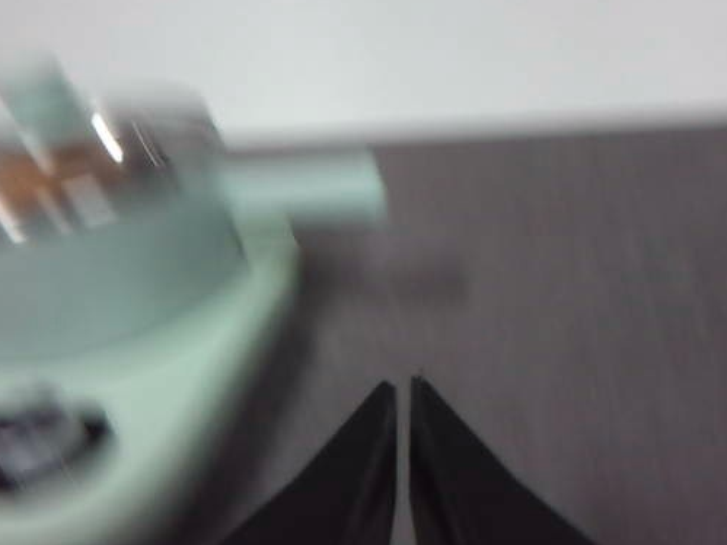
> How far is the small steamer at (82, 241) from where the picture was taken, in cm? A rough figure will do. Just the number.
28
> Let me know the depth of the spot at pixel (386, 178). Answer in cm. A rough figure will do. Just the number.
59
> Is the camera more than 20 cm away from the spot at pixel (471, 344)?
yep
